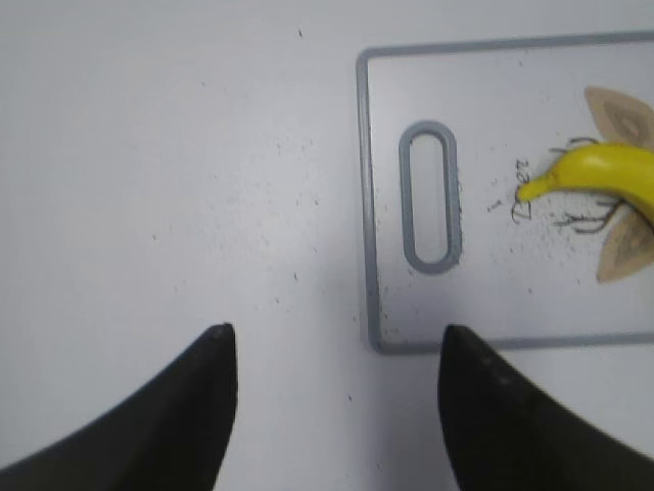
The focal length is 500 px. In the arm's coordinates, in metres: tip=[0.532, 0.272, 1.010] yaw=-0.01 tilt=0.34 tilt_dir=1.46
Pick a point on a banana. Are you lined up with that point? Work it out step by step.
Banana: at (618, 169)
Going straight down, the gripper lands at: (322, 270)
Error right in the image ≈ 0.188 m
Error up in the image ≈ 0.071 m
Image right, in the arm's axes = (cos(yaw), sin(yaw)) = (cos(-0.01), sin(-0.01)) = (1.000, -0.010)
Image up, in the arm's axes = (-sin(yaw), cos(yaw)) = (0.010, 1.000)
Move = error right × image right + error up × image up = 0.188 × (1.000, -0.010) + 0.071 × (0.010, 1.000) = (0.189, 0.069) m
Goal = tip + move = (0.532, 0.272) + (0.189, 0.069) = (0.721, 0.341) m
Length of the move = √(0.189² + 0.069²) = 0.201 m
Lined up (within 0.02 m)? 0.201 ≥ 0.02, so no
